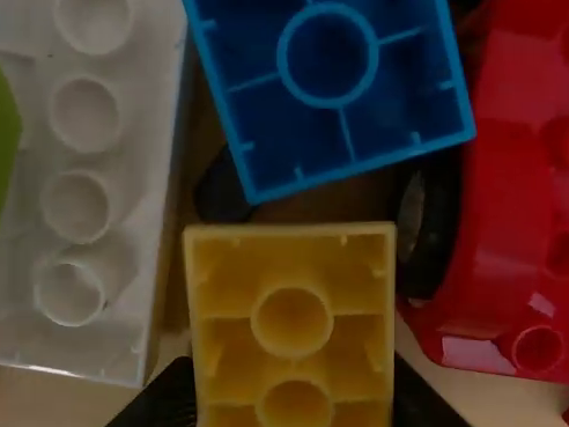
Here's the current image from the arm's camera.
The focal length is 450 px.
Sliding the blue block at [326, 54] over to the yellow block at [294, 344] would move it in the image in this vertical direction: down.
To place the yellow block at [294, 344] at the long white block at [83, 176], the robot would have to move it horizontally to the left in the image.
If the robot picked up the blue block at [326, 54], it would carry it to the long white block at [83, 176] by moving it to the left in the frame.
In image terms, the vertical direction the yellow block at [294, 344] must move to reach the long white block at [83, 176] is up.
